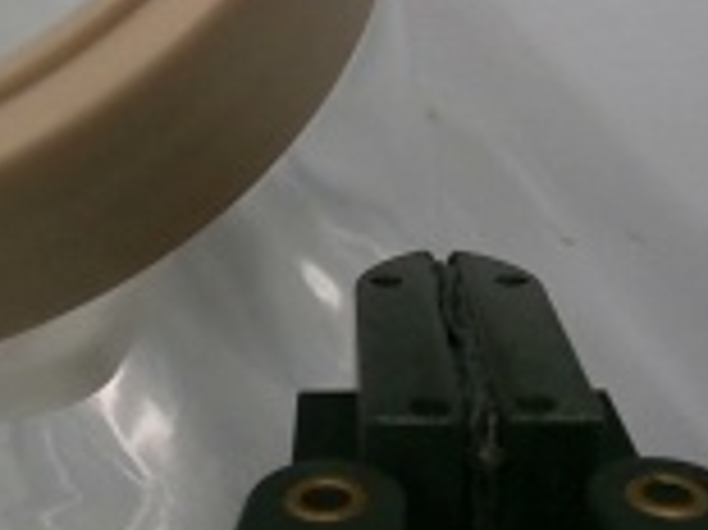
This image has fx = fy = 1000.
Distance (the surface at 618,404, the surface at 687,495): 7.5cm
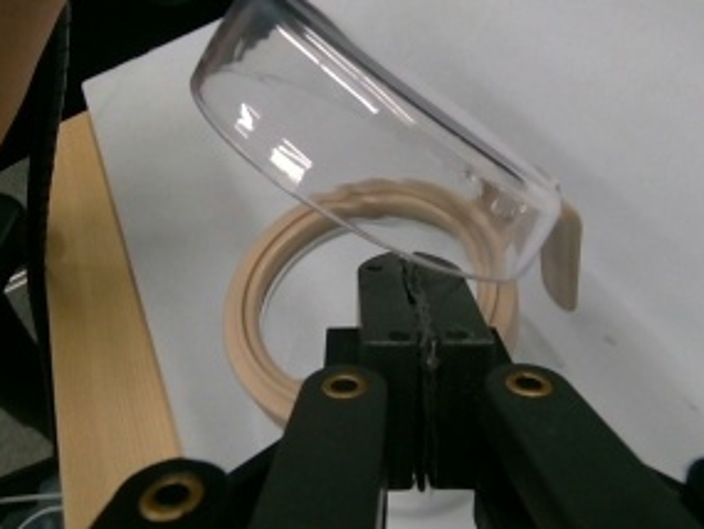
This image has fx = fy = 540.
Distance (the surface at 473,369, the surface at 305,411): 2.4cm
